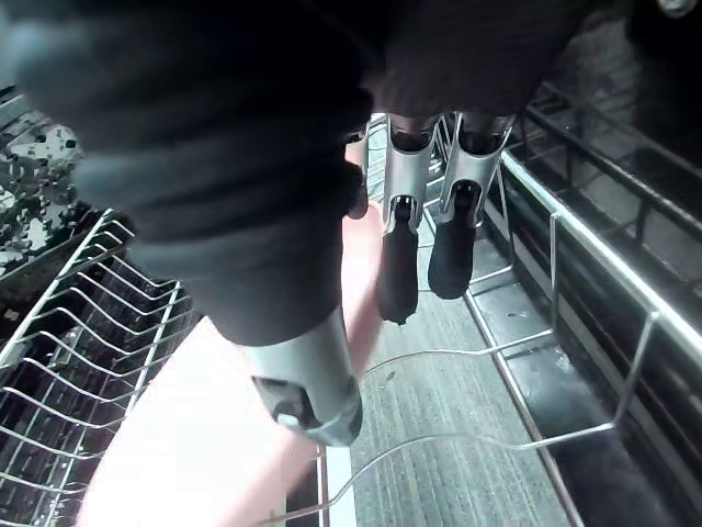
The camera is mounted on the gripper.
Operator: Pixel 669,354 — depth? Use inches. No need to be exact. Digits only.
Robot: 7
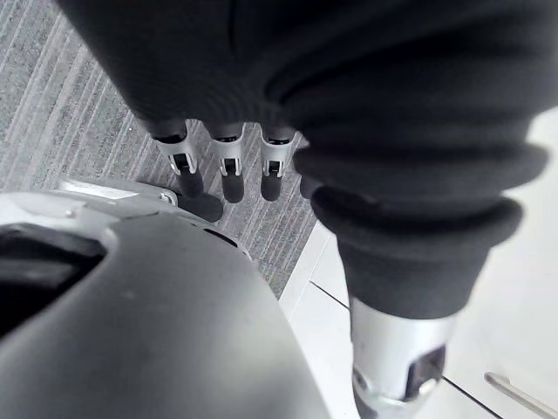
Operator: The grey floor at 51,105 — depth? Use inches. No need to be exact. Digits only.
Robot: 18
